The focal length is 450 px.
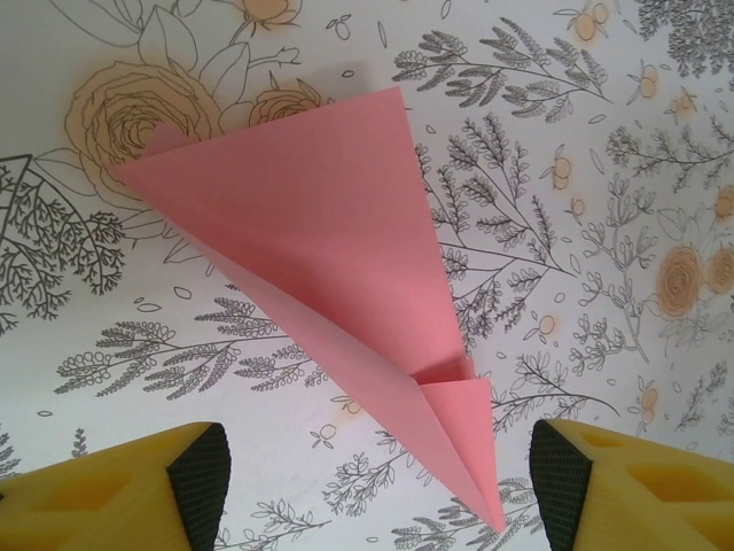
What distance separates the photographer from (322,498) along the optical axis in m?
0.165

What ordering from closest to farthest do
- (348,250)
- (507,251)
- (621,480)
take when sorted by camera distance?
(621,480) → (348,250) → (507,251)

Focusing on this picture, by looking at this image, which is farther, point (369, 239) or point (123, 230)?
point (369, 239)

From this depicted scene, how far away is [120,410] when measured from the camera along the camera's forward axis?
0.132m

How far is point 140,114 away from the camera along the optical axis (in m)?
0.125

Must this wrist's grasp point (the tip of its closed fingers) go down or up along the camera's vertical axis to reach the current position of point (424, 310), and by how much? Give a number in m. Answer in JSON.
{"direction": "up", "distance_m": 0.022}

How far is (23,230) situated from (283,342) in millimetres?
79

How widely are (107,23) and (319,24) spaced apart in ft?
0.199

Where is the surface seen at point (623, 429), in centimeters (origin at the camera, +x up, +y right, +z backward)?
(-8.2, 13.4, -23.6)

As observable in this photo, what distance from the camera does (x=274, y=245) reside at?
0.462 ft

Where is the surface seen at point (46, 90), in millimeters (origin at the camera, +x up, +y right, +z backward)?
(48, -85, -115)

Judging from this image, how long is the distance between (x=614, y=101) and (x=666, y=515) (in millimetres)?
198

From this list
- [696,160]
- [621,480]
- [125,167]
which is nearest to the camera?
[621,480]

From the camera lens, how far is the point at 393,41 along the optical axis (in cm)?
15.4

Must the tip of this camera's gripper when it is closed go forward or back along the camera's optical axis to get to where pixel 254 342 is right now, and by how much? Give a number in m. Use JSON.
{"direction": "forward", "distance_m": 0.053}

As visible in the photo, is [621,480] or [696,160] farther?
[696,160]

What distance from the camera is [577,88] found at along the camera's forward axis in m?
0.192

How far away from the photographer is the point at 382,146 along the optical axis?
0.148 m

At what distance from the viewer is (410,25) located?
0.156 meters

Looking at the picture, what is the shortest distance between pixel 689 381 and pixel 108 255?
11.72 inches

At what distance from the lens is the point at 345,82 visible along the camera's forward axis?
0.149 meters

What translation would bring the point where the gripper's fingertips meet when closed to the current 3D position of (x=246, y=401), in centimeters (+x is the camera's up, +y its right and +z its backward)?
(-0.7, -4.3, -5.4)

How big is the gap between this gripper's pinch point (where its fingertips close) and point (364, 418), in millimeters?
77

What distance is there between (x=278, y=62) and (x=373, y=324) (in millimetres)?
91

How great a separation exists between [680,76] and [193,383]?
0.858ft

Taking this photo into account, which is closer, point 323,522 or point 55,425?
point 55,425

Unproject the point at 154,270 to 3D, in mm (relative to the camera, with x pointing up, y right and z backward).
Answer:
(2, -64, -132)
